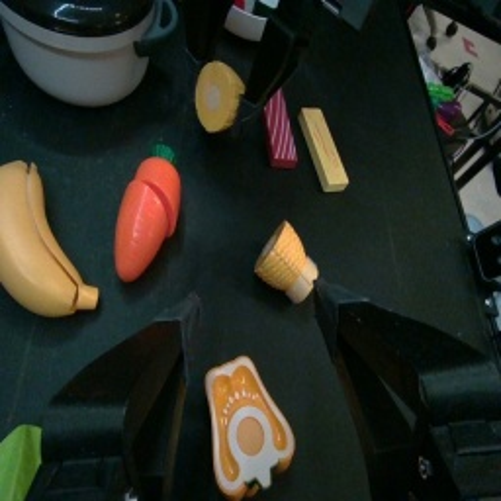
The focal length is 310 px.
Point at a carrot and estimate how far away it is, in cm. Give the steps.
Position in the image: (149, 212)
Endpoints: (120, 207), (175, 221)
Size in pixels = √((175 - 120)² + (221 - 207)²) = 57 px
Real size ≈ 3.6 cm
Distance from the camera = focal length · real size / size in pixels = 310 · 3.6 / 57 = 19.6 cm
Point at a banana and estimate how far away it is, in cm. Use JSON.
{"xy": [36, 271], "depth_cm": 17.1}
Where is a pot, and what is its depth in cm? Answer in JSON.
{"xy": [91, 53], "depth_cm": 20.5}
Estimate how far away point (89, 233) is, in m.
0.212
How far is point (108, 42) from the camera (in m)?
0.205
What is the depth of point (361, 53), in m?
0.400
